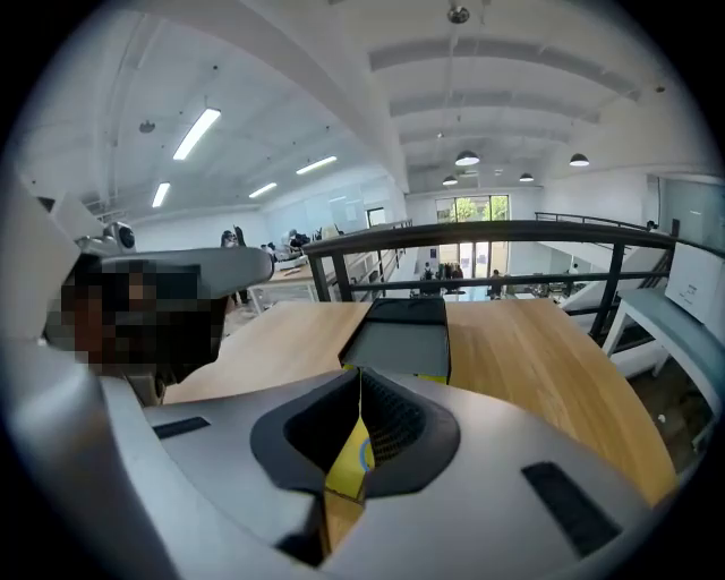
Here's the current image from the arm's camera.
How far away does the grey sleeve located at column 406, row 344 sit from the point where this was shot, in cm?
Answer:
32.8
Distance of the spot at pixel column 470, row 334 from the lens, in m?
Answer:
0.393
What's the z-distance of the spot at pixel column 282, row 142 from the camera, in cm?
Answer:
341.1
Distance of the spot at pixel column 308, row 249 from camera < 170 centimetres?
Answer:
Yes.
